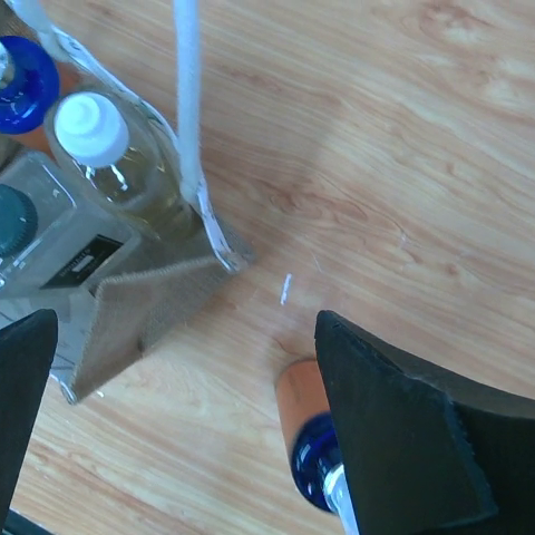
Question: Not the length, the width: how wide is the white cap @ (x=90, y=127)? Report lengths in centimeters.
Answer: Roughly 3.5 centimeters.

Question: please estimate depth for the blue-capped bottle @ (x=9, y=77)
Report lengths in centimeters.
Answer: 22.7 centimeters or so.

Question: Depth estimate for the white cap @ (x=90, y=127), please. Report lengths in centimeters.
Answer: 18.6 centimeters, roughly.

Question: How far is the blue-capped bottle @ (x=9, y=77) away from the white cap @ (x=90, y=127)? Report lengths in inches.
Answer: 3.1 inches or so.

